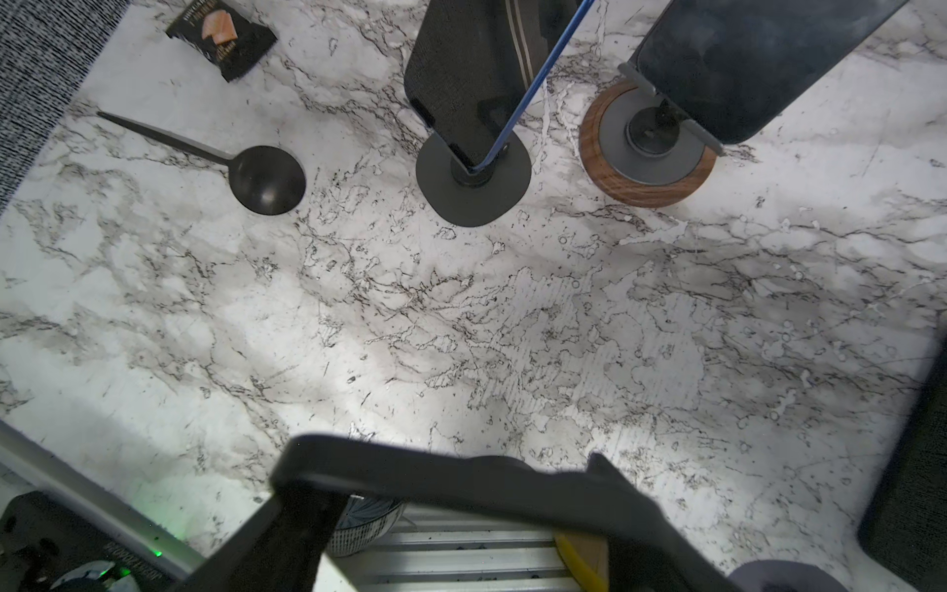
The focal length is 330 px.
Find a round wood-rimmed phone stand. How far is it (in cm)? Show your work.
Pixel: (685, 167)
Edge pixels: (589, 107), (685, 197)
Size in the image = √((685 - 589)² + (197 - 107)²) = 132 px
True size ≈ 9.2 cm
Distance from the camera = focal length · true size / size in the image = 330 · 9.2 / 132 = 23.0 cm
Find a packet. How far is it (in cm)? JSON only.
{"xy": [232, 40], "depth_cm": 27.5}
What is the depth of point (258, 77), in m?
0.289
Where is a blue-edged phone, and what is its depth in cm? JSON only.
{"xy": [488, 46], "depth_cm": 15.8}
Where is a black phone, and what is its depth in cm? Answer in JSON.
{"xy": [731, 58], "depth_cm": 15.8}
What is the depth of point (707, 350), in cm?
21.8
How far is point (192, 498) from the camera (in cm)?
22.8
